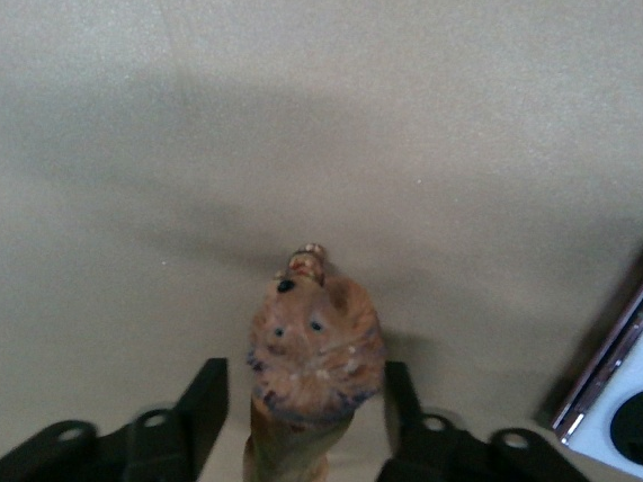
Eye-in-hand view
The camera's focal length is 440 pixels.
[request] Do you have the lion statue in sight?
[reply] Yes
